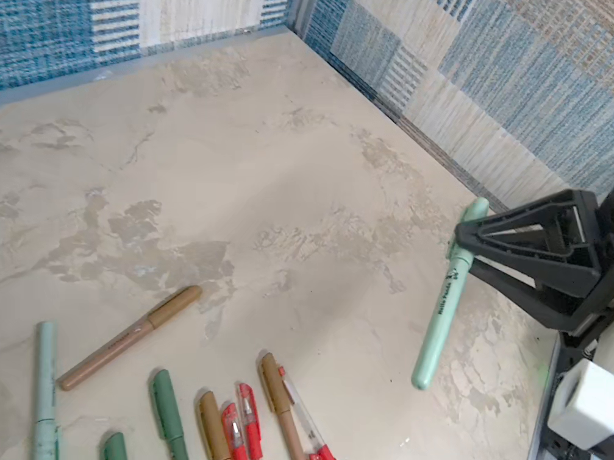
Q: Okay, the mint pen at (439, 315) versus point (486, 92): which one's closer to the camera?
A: The mint pen at (439, 315)
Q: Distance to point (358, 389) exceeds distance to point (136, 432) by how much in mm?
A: Approx. 83 millimetres
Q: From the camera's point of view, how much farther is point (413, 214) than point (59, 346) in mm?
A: Approx. 266 millimetres
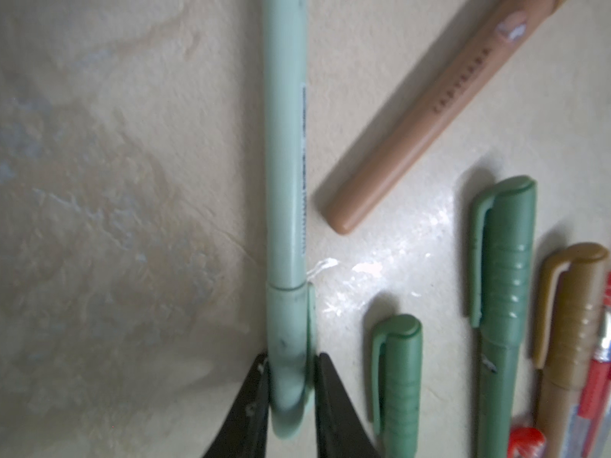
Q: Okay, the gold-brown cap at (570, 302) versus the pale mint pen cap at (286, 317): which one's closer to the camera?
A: The pale mint pen cap
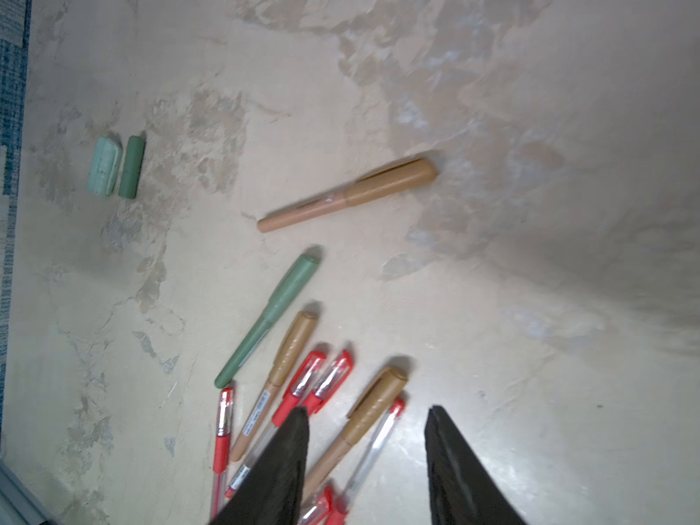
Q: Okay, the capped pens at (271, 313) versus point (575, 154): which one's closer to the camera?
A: Point (575, 154)
